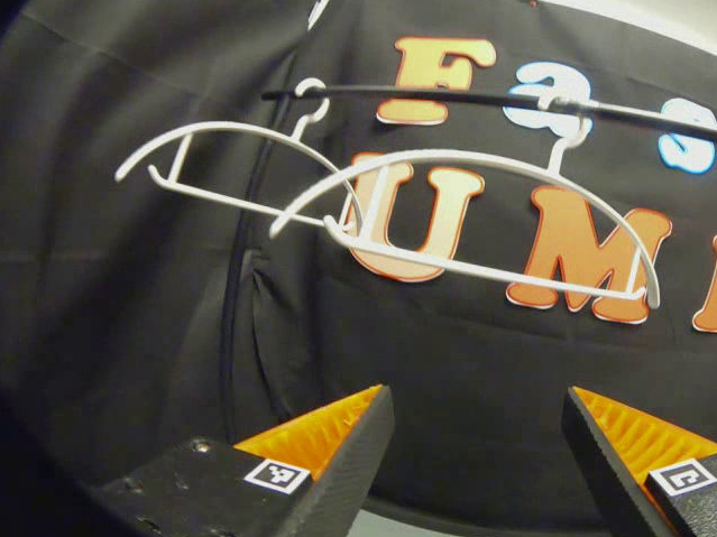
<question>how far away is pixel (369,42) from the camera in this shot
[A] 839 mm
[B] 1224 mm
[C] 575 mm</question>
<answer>A</answer>
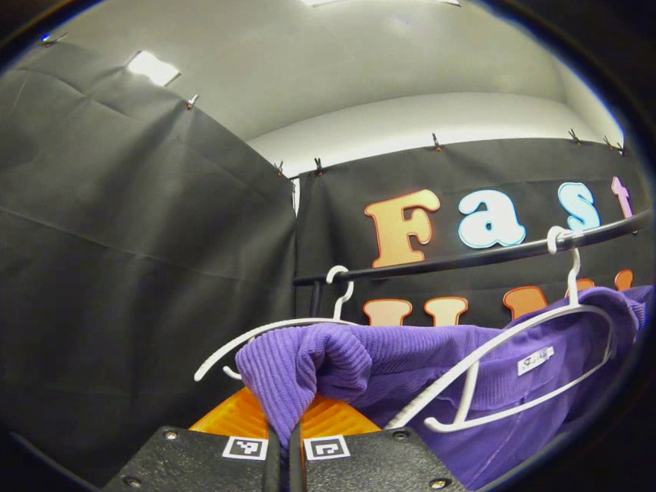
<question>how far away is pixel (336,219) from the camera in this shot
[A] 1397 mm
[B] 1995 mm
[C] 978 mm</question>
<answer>C</answer>
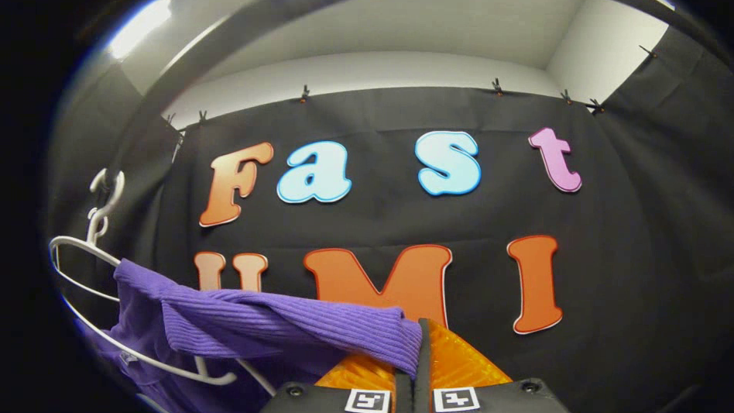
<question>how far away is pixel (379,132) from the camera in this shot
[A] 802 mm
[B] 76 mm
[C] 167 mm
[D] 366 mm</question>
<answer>A</answer>
